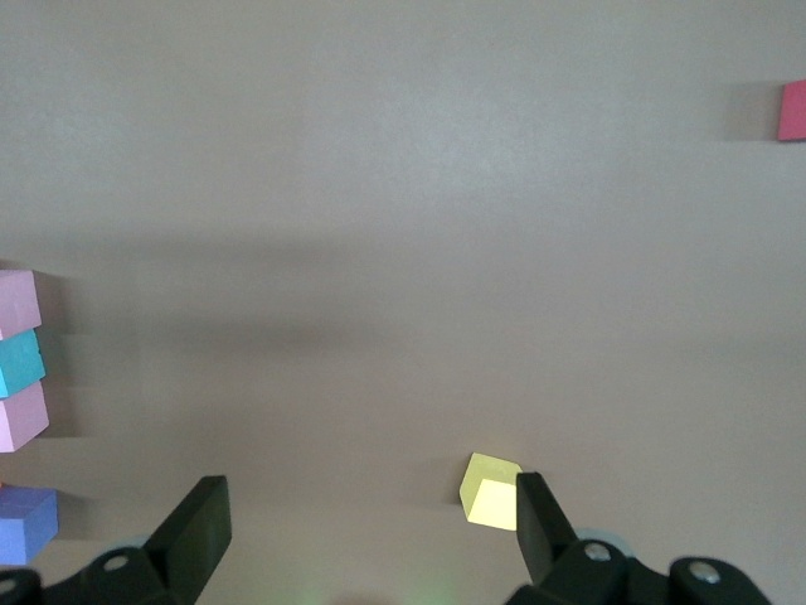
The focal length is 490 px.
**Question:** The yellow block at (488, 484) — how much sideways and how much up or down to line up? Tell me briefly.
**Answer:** Adjust 10.9 cm to the right and 19.4 cm down.

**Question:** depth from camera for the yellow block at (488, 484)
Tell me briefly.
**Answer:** Around 56.3 cm.

